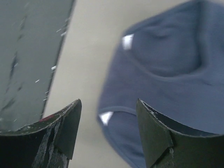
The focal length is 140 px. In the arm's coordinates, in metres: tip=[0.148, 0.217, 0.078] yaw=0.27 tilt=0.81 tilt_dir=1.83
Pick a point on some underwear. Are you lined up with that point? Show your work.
Underwear: at (168, 80)
Where the gripper would land if lowered straight down: (108, 95)
Gap right in the image ≈ 0.092 m
Gap up in the image ≈ 0.024 m
Image right, in the arm's axes = (cos(yaw), sin(yaw)) = (cos(0.27), sin(0.27)) = (0.964, 0.267)
Image up, in the arm's axes = (-sin(yaw), cos(yaw)) = (-0.267, 0.964)
Move = gap right * image right + gap up * image up = 0.092 * (0.964, 0.267) + 0.024 * (-0.267, 0.964) = (0.082, 0.048) m
Goal = tip + move = (0.148, 0.217) + (0.082, 0.048) = (0.230, 0.265) m
Length of the move = sqrt(0.082^2 + 0.048^2) = 0.095 m
Lined up (within 0.02 m)? 0.095 >= 0.02, so no
